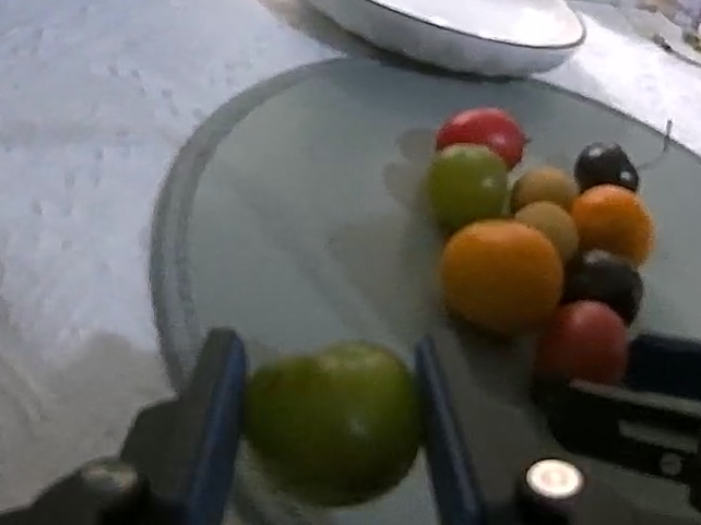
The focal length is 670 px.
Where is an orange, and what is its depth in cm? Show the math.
Position in the image: (502, 276)
Edges: (440, 278), (562, 278)
Apparent span = 562 - 440 = 122 px
Actual span: about 3.5 cm
Depth = focal length * actual span / apparent span = 670 * 3.5 / 122 = 19.2 cm
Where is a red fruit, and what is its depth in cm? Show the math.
Position in the image: (484, 124)
Edges: (445, 122), (526, 144)
Apparent span = sqrt((526 - 445)^2 + (144 - 122)^2) = 84 px
Actual span: about 3.2 cm
Depth = focal length * actual span / apparent span = 670 * 3.2 / 84 = 25.5 cm
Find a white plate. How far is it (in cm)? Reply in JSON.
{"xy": [508, 11], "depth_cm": 40.7}
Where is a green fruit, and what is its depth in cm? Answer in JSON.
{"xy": [332, 425], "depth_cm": 10.4}
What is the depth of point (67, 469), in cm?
12.9
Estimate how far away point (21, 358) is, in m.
0.147
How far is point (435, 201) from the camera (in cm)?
22.5
